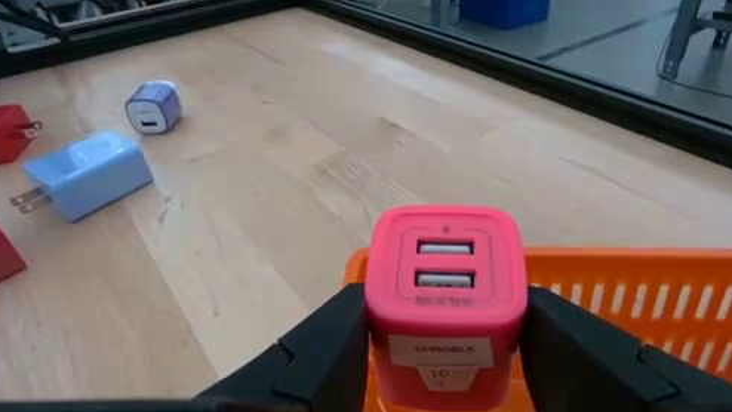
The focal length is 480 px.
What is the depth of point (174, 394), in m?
0.19
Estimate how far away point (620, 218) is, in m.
0.26
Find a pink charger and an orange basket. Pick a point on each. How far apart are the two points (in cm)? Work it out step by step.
Pink charger: at (446, 300), depth ~ 9.6 cm
Orange basket: at (689, 320), depth ~ 16.4 cm
Gap in the image plane ~ 9.3 cm
Depth gap = 16.4 - 9.6 = 6.8 cm
Straight-line distance = sqrt(gap in the image plane**2 + depth gap**2) = sqrt(9.3**2 + 6.8**2) = 11.5 cm
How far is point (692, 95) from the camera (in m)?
2.42
